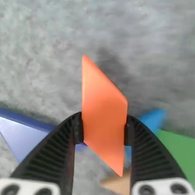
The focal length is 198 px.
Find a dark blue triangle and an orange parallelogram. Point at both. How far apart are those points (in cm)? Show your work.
Dark blue triangle: at (17, 130), depth ≈ 12.1 cm
Orange parallelogram: at (103, 124), depth ≈ 10.9 cm
Gap in the image plane ≈ 5.3 cm
Depth gap = 12.1 − 10.9 = 1.2 cm
Straight-line distance = √(gap in the image plane² + depth gap²) = √(5.3² + 1.2²) = 5.4 cm
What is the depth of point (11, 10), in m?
0.11
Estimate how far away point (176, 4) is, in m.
0.12
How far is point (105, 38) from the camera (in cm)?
11.8
